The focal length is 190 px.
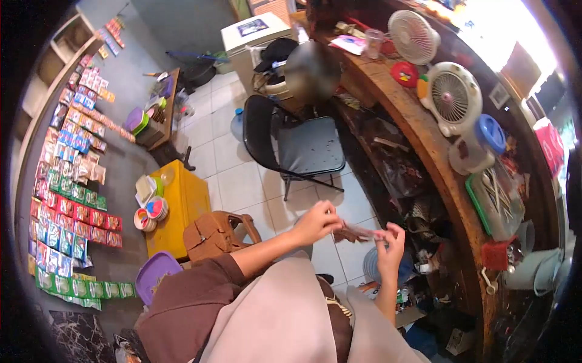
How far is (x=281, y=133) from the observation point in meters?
1.23

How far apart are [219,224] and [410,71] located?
1.24 metres

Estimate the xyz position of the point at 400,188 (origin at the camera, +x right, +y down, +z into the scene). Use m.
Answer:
(0.517, 0.009, 0.823)

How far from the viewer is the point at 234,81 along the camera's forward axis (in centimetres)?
205.8

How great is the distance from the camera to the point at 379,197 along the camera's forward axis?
1353 mm

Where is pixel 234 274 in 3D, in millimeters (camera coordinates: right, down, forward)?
(-128, 182, 344)

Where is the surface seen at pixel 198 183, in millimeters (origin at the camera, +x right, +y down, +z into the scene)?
(-857, -31, 1481)

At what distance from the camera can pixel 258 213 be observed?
151.6 cm

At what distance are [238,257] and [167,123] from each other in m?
1.70

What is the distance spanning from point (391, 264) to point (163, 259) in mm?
980

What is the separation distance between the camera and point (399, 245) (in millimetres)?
365

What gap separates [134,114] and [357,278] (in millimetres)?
2372

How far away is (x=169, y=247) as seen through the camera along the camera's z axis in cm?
98.9

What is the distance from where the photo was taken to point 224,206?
1577 mm

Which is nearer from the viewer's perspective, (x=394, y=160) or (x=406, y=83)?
(x=406, y=83)

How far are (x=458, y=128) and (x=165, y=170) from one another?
176.5cm

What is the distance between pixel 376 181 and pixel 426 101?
0.88 meters

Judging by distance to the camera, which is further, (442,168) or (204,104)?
(204,104)

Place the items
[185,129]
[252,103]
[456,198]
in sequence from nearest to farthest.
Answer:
[456,198] < [252,103] < [185,129]

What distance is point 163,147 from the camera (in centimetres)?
162.9

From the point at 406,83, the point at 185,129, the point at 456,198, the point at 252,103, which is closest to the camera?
the point at 456,198

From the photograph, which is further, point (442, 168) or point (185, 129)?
point (185, 129)

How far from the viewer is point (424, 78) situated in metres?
0.52
